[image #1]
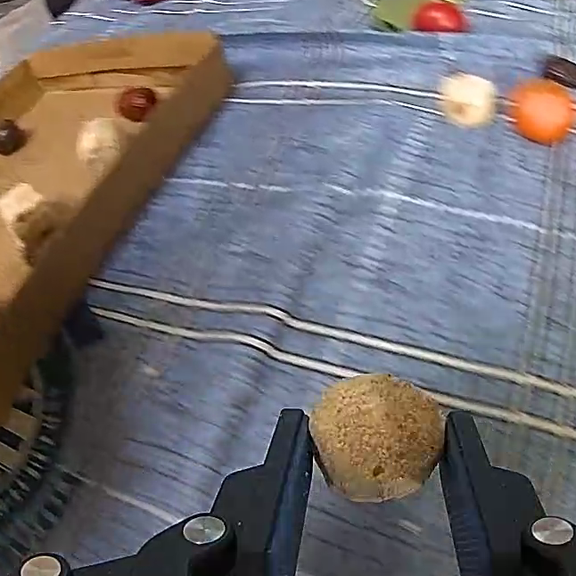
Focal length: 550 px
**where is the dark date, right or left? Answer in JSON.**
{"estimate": "right"}

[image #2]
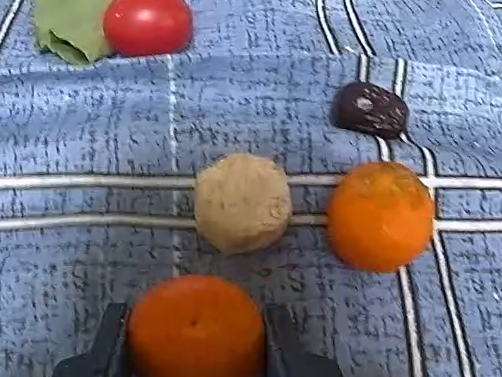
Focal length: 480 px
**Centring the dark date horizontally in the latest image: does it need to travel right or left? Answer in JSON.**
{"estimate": "left"}

